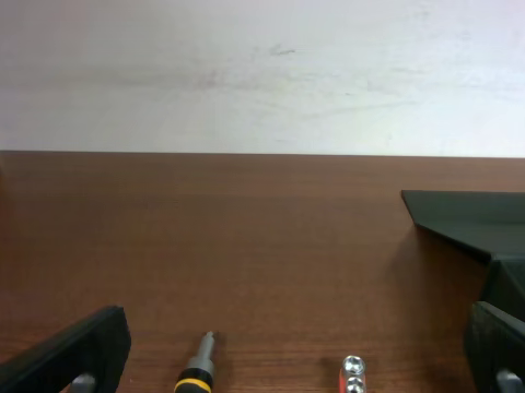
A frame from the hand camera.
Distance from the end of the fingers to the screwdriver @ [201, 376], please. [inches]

7.2

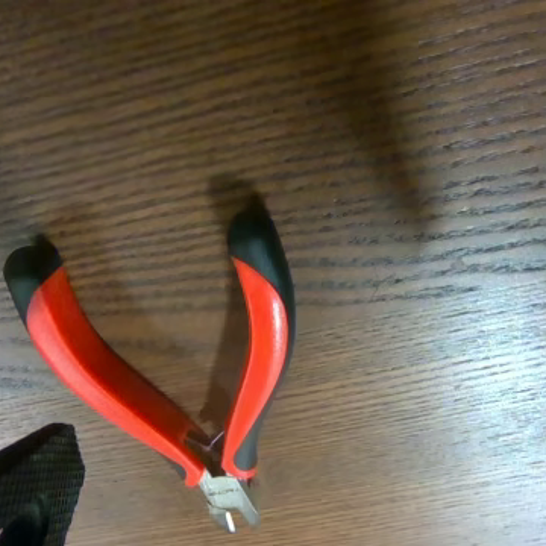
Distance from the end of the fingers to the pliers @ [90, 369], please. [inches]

2.7

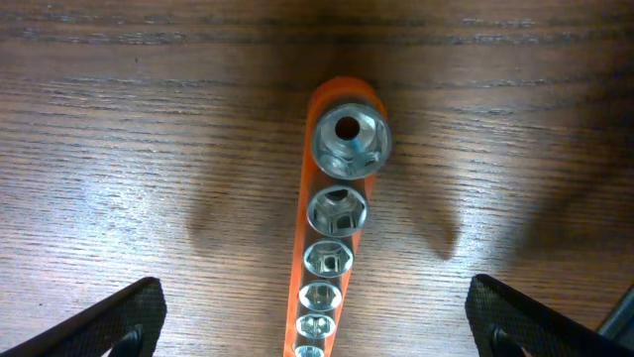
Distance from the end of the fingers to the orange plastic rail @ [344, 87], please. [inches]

2.3

